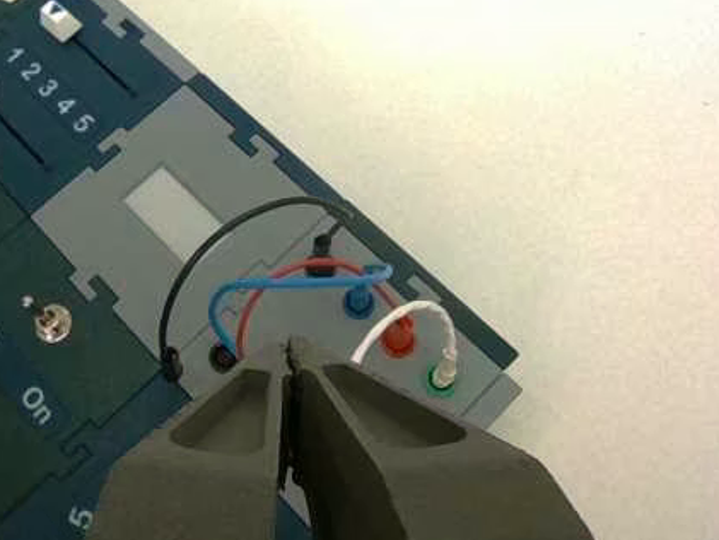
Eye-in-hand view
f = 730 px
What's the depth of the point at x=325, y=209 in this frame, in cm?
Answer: Close to 32.7 centimeters.
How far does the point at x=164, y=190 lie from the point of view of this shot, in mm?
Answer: Estimated at 328 millimeters.
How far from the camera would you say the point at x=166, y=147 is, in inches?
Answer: Roughly 13.2 inches from the viewpoint.
